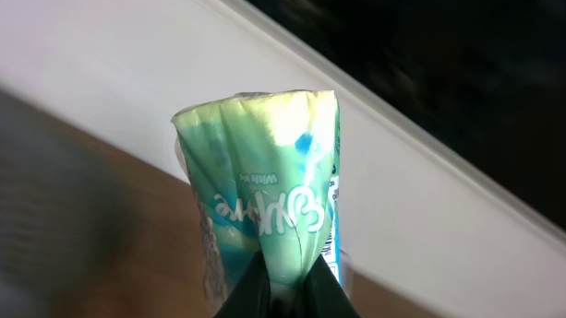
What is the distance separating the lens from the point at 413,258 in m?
0.757

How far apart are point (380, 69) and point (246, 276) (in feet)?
1.794

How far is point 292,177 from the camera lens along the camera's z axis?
0.081 meters

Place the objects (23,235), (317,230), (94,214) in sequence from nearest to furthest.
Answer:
(317,230)
(23,235)
(94,214)

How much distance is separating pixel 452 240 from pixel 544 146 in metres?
0.275

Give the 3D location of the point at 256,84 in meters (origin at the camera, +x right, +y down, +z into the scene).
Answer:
(-0.045, -0.127, 0.511)

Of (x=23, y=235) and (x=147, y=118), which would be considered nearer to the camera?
(x=23, y=235)

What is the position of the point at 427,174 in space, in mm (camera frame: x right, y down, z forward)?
(286, 31, 594)

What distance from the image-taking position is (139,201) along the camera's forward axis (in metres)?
0.565

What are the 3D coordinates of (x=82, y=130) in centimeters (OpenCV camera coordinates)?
(-40.1, -5.7, 59.4)

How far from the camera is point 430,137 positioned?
590mm

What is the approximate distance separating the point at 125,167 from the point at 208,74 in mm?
264

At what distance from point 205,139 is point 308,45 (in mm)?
487

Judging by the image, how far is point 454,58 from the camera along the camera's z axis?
21.13 inches

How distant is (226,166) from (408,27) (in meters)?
0.532

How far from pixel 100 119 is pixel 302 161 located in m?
0.618

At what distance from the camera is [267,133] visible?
82 millimetres

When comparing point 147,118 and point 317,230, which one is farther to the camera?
point 147,118

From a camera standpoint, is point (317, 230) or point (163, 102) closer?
point (317, 230)

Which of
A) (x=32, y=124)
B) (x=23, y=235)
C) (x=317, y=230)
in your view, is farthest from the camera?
(x=32, y=124)

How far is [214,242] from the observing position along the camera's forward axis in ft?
0.317

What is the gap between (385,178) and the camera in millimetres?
604

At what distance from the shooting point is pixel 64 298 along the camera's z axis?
0.404 meters
